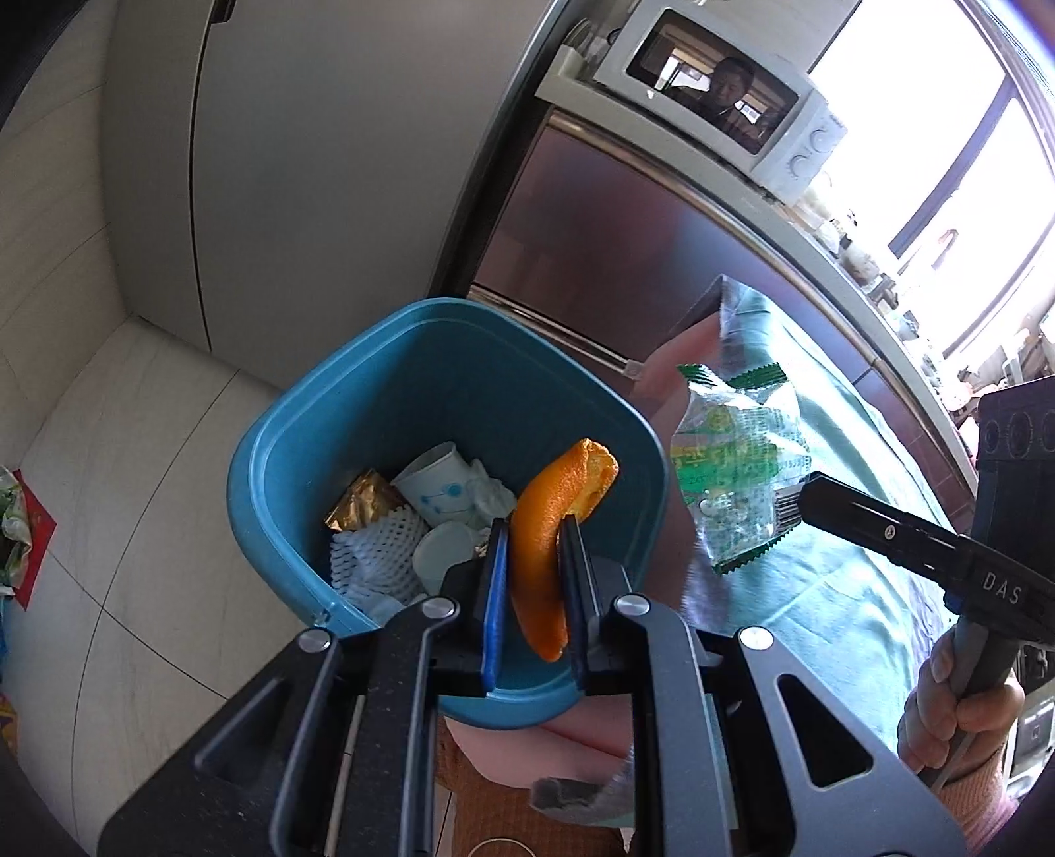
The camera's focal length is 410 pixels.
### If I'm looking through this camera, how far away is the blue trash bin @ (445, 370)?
approx. 27.4 cm

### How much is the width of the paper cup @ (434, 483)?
approx. 7.0 cm

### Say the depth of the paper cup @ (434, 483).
approx. 31.4 cm

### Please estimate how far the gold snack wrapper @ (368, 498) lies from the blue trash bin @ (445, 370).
approx. 13.3 cm

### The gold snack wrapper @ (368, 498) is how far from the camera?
approx. 31.7 cm

